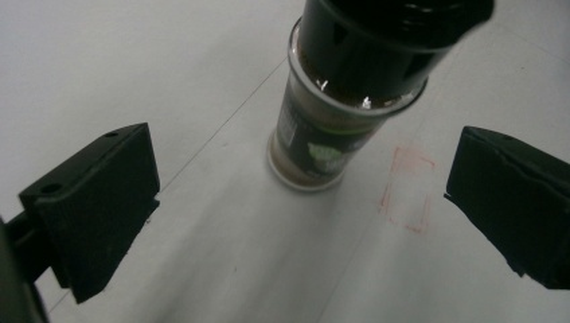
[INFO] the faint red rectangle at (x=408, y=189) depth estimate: 15.8 cm
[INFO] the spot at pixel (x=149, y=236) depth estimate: 13.1 cm
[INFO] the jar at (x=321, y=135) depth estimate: 9.9 cm
